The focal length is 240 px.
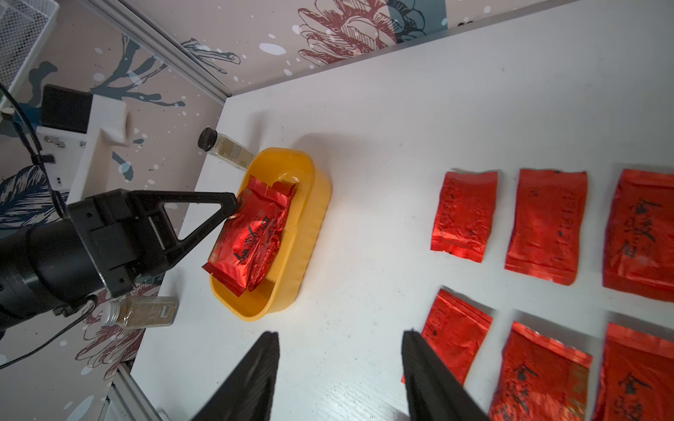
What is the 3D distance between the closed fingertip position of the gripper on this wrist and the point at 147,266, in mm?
179

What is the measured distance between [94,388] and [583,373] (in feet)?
2.973

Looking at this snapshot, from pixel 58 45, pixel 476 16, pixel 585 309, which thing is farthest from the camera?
pixel 58 45

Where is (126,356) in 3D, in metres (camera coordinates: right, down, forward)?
(-0.543, 0.357, 0.606)

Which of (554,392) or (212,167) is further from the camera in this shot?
(212,167)

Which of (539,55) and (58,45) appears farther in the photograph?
(58,45)

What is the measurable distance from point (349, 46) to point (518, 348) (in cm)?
52.3

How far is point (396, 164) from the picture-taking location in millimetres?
349

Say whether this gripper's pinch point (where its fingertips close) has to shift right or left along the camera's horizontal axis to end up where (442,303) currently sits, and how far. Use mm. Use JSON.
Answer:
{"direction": "right", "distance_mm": 116}

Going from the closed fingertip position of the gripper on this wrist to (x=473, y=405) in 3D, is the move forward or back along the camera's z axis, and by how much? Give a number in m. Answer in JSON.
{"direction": "back", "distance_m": 0.033}

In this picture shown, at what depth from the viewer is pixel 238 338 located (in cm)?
41.4

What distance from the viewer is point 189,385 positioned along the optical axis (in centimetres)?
44.5

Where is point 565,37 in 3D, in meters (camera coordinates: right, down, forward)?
(0.271, -0.191, 0.281)

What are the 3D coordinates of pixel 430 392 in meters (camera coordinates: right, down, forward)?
(0.029, 0.053, 0.073)

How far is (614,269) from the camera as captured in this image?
19.9 centimetres

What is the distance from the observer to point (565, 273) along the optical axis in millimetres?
219

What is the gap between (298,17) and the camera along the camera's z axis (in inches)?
18.11

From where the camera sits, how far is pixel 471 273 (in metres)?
0.263

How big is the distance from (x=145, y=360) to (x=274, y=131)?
22.52 inches

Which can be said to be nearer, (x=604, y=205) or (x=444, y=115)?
(x=604, y=205)

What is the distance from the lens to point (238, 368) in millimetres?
75

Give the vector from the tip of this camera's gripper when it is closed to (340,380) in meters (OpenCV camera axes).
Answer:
(0.003, 0.157, 0.209)

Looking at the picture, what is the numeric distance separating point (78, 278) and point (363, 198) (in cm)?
30.2

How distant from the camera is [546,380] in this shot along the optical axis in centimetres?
19.5

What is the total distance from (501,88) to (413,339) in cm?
33.8

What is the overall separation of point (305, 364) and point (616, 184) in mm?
400

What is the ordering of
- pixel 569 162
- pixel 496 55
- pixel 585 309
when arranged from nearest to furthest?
pixel 585 309 < pixel 569 162 < pixel 496 55
